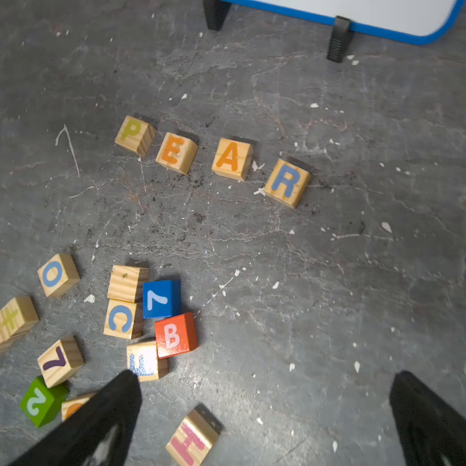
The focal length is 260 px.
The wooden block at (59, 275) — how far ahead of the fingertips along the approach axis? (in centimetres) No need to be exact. That'd be 15 centimetres.
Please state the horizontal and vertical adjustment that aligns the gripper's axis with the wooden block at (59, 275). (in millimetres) Move 208 millimetres to the left and 61 millimetres down.
